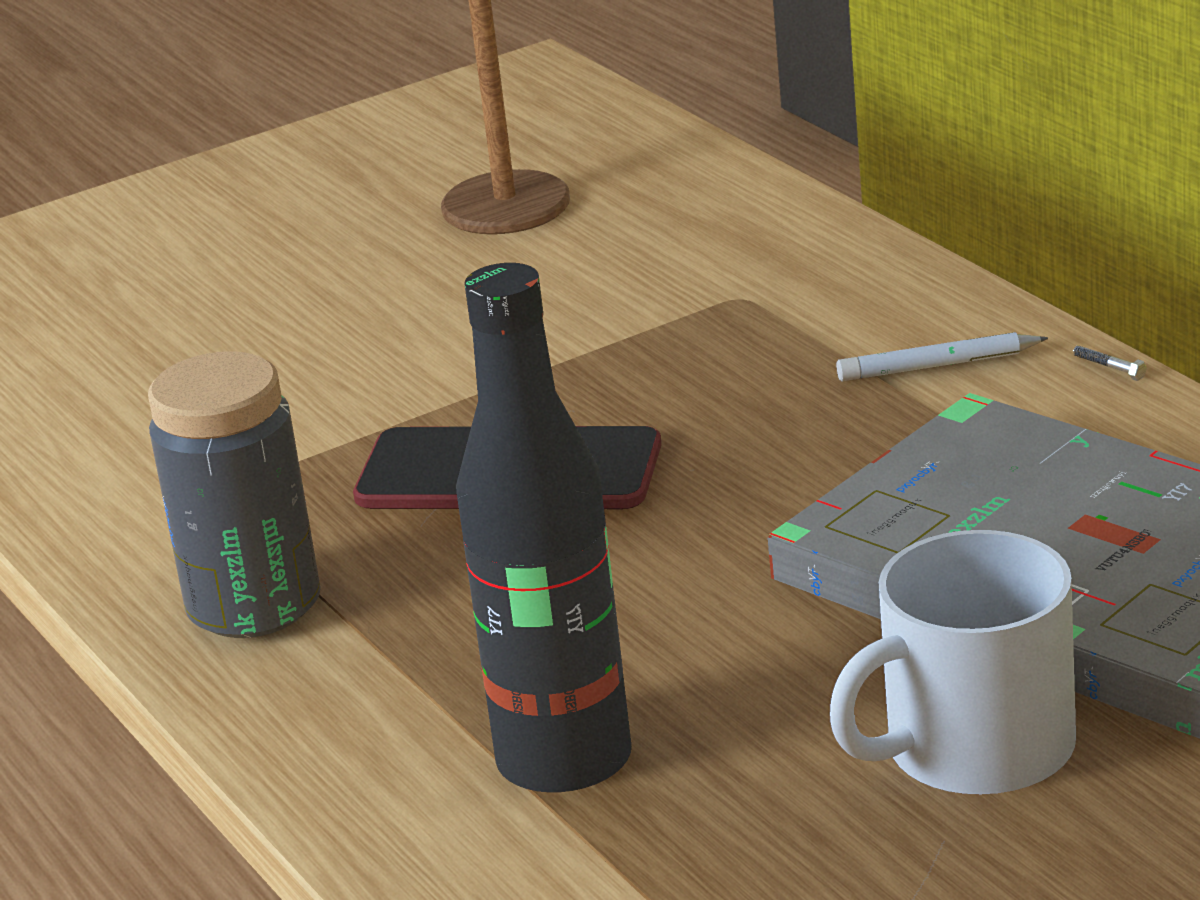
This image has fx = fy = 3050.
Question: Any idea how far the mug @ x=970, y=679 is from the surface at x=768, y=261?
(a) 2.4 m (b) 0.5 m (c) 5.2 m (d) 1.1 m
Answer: b

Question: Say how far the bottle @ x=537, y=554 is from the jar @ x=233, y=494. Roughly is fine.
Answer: 0.2 m.

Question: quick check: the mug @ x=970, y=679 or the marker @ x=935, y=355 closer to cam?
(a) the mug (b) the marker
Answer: a

